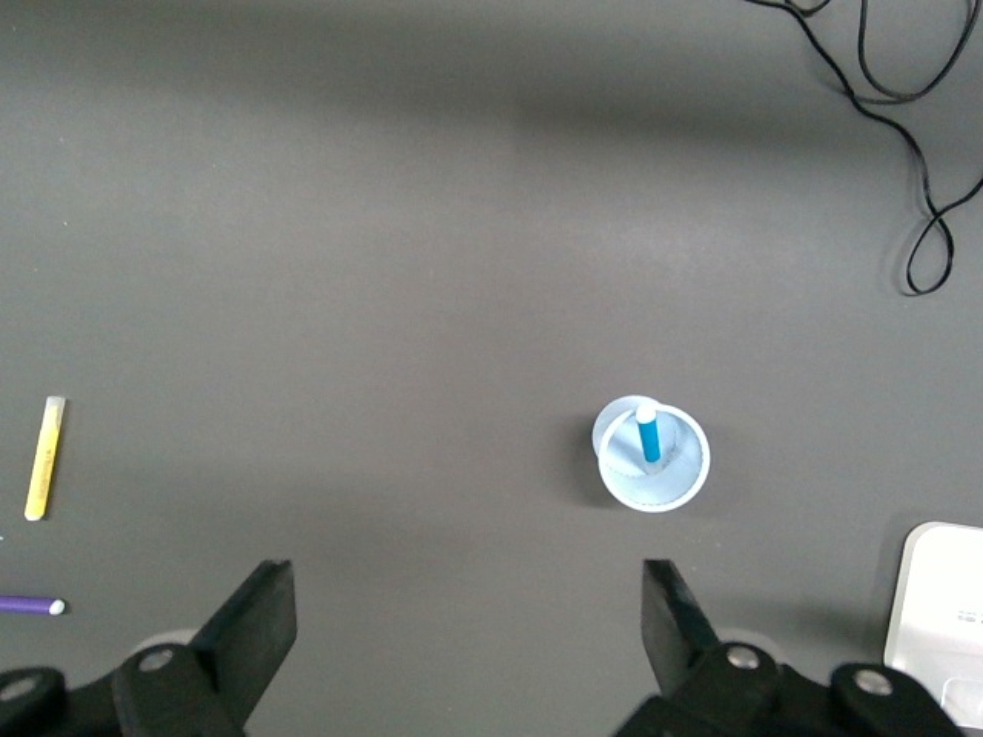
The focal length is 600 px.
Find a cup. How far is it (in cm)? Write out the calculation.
Location: (675, 478)
Endpoints: (651, 399), (651, 512)
Span in pixels = 512 - 399 = 113 px
Physical span: about 9.6 cm
Depth = focal length * physical span / span in pixels = 600 * 9.6 / 113 = 51.0 cm
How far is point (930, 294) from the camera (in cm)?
55.8
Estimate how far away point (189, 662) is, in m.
0.110
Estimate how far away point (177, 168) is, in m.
0.589
